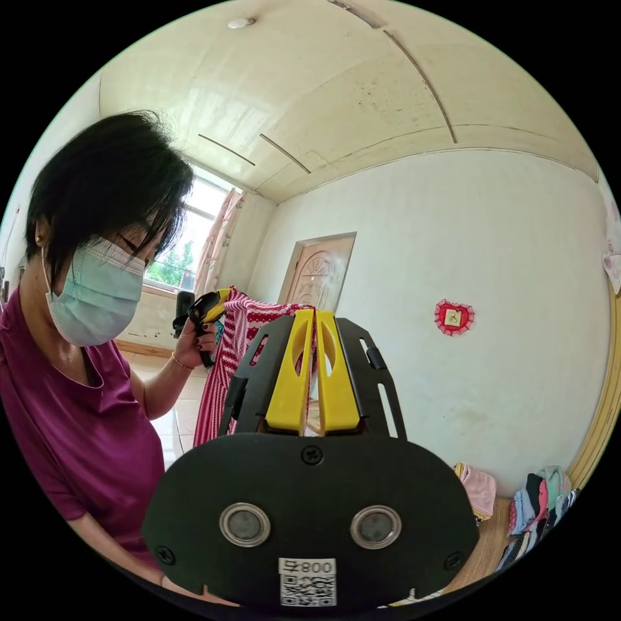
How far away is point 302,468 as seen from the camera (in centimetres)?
4.1

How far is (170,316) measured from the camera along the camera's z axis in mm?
2950

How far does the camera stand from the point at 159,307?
2.806m
